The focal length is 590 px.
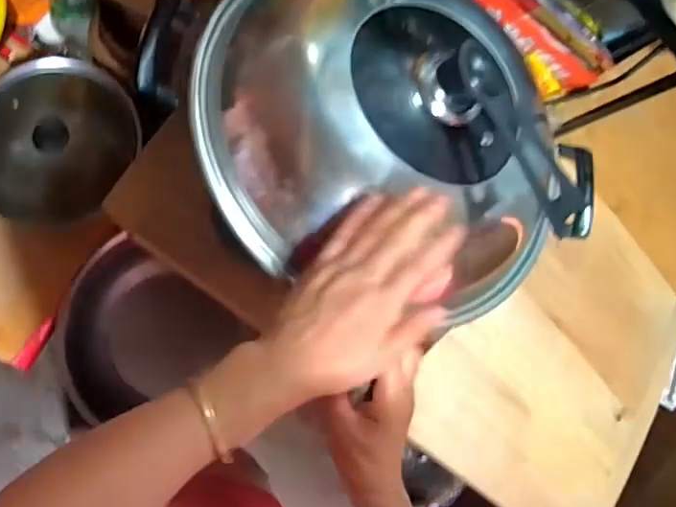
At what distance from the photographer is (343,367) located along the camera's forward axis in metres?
0.374

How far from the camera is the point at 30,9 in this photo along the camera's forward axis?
80.4 cm

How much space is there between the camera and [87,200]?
816 mm

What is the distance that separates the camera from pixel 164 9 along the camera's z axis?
0.452 m

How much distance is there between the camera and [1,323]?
2.380 ft

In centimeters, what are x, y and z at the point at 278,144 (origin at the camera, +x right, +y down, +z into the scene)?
(-4.5, -8.7, 46.3)

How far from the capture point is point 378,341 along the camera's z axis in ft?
1.259

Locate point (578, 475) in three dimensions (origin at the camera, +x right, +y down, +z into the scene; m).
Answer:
(0.396, 0.329, 0.832)

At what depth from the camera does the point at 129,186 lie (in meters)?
0.624

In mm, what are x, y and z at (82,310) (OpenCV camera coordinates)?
(-398, 87, 860)

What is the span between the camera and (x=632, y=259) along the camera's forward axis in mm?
942

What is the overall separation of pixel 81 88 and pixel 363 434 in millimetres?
638

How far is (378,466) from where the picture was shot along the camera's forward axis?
0.410 meters
